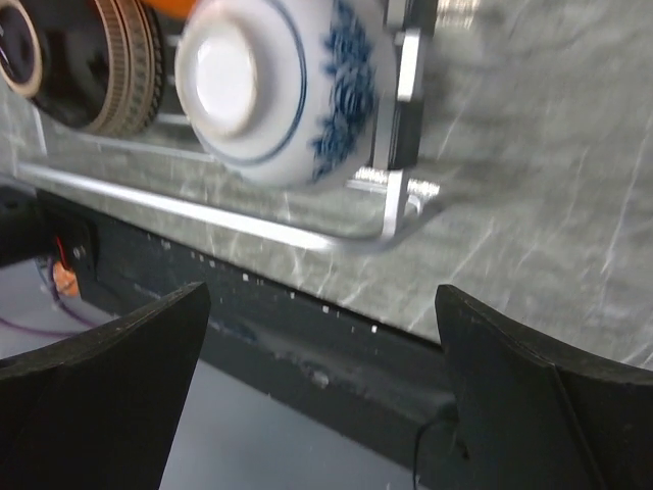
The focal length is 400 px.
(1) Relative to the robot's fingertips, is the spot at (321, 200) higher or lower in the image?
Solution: higher
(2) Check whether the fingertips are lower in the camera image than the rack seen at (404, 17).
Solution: yes
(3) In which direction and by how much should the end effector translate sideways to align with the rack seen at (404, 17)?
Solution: 3.0 cm right
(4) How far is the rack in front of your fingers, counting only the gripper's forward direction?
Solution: about 7.5 cm
